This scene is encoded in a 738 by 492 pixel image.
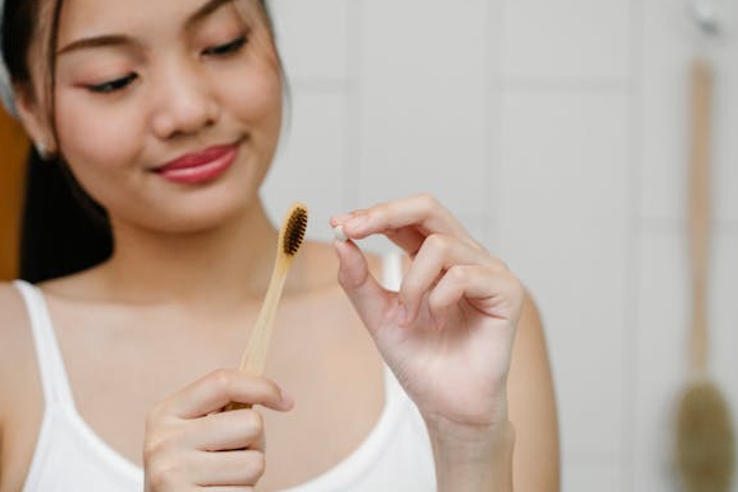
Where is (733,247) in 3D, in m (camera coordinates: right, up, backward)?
(0.50, 0.00, -1.46)

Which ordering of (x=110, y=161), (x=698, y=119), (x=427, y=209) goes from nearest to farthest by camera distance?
(x=427, y=209), (x=110, y=161), (x=698, y=119)

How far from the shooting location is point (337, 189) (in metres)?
1.49

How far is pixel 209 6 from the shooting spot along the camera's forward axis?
2.76 feet

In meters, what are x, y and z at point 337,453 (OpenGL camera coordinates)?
(-0.03, -0.17, -0.89)

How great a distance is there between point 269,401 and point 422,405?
13cm

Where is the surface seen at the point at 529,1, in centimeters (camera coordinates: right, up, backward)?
(22, 34, -147)

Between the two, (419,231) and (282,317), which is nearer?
(419,231)

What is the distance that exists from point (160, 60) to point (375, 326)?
0.28m

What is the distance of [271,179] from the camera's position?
1.49 metres

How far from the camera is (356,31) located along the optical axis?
4.87 feet

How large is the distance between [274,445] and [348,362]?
0.33 feet

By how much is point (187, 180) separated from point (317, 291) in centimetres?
20

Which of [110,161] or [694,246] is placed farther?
[694,246]

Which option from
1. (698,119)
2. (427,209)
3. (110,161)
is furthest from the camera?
(698,119)

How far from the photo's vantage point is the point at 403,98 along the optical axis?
1.48 metres

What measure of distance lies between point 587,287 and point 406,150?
12.3 inches

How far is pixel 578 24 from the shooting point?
1.47 meters

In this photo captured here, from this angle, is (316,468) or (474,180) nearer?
(316,468)

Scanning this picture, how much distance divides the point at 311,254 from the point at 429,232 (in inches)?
12.8

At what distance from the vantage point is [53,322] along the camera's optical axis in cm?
95

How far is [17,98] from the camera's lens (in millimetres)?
981

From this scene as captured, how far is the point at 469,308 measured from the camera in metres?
0.72
